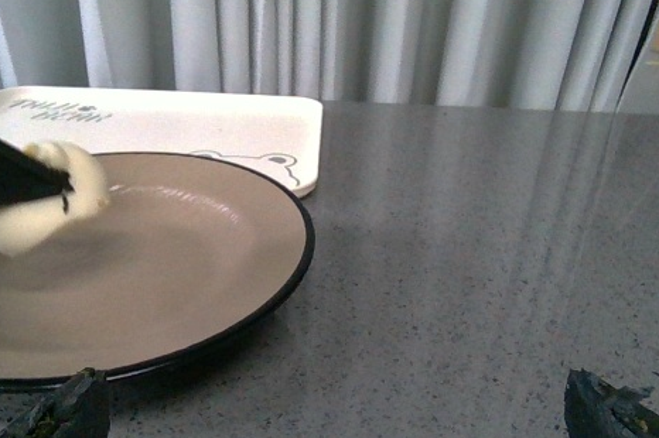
### Checking: how far is the bun from my camera right now?
Options: 26.8 cm | 16.4 cm
26.8 cm

### How close are the fingertips to the plate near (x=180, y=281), distance-wise?
Options: 21.5 cm | 38.2 cm
21.5 cm

### Sideways adjustment for the bun?
Options: right 13.0 cm | left 13.0 cm
left 13.0 cm

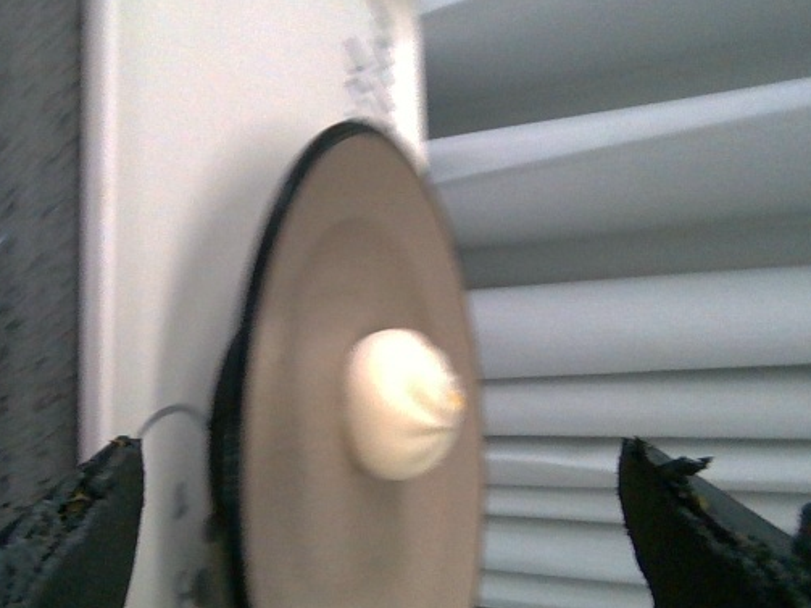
### Checking: how far is the tray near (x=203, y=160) from my camera right now?
Options: 38.6 cm | 22.1 cm
22.1 cm

### How close are the fingertips to the bun, distance-wise?
Options: 8.6 cm | 21.3 cm | 13.6 cm
13.6 cm

### Sideways adjustment for the tray?
Options: right 4.8 cm | left 4.8 cm
left 4.8 cm

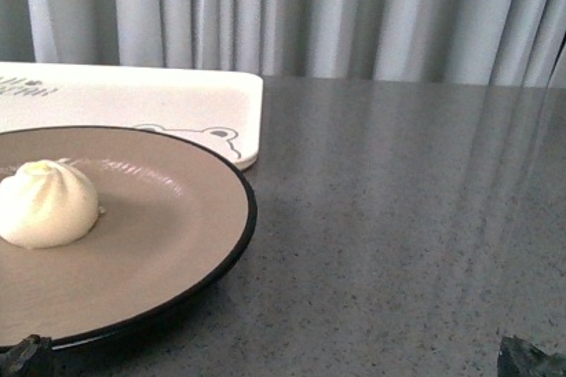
### Checking: how far is the bun from my camera right now?
Options: 8.7 cm | 15.7 cm | 28.6 cm | 4.8 cm
28.6 cm

### Sideways adjustment for the bun?
Options: left 9.9 cm | right 9.9 cm
left 9.9 cm

